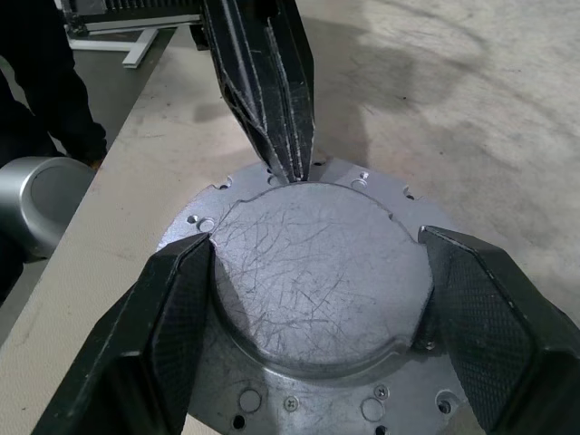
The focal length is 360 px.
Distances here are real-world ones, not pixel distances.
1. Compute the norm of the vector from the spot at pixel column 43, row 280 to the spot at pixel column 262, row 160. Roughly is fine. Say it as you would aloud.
Ninety-three millimetres.
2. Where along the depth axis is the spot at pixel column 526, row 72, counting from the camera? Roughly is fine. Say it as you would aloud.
Two hundred two millimetres.
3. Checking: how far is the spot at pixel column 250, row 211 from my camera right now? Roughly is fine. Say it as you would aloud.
One hundred two millimetres.
